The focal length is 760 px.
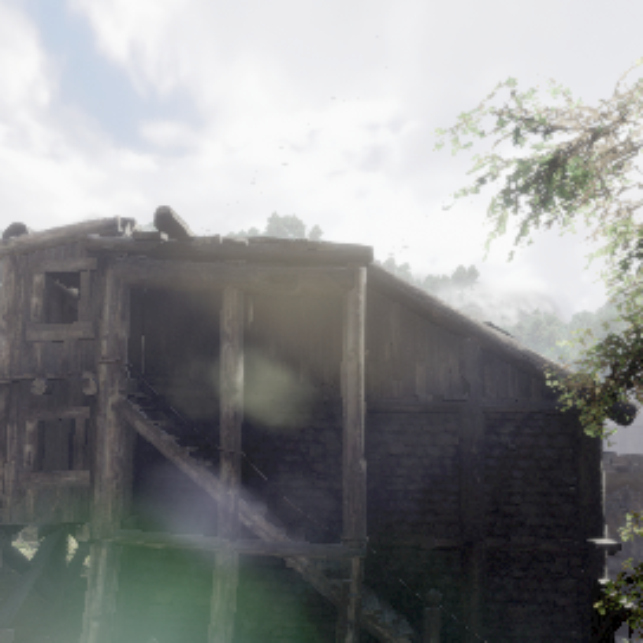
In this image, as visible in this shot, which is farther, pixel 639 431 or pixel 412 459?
pixel 639 431

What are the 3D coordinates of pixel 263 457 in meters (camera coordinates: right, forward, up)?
(-1.26, 15.92, -2.98)

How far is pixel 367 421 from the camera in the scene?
52.8 ft

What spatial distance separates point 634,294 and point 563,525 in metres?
6.05

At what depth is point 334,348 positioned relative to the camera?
645 inches

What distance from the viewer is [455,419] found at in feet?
53.2

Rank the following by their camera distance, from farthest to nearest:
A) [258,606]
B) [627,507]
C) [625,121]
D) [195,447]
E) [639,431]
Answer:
[639,431]
[627,507]
[258,606]
[195,447]
[625,121]

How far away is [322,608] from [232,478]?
4.00 meters

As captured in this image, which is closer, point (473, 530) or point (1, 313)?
point (1, 313)

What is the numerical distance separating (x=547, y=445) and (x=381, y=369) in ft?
12.4

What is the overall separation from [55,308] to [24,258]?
2.60 meters

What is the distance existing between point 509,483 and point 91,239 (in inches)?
384

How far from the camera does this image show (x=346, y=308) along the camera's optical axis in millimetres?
14325

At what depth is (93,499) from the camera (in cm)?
1356

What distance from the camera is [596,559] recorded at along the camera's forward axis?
15.6 meters

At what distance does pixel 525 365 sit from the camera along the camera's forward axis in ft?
53.6

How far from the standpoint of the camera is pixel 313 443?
16.0 m

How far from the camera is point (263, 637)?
601 inches

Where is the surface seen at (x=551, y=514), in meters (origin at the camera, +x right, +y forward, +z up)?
(4.76, 15.92, -4.11)

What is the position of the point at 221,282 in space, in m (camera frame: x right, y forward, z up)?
(-1.90, 14.20, 0.63)

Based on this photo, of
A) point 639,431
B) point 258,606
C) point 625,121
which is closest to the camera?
point 625,121

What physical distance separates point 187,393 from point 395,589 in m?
6.09

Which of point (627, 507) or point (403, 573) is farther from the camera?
point (627, 507)
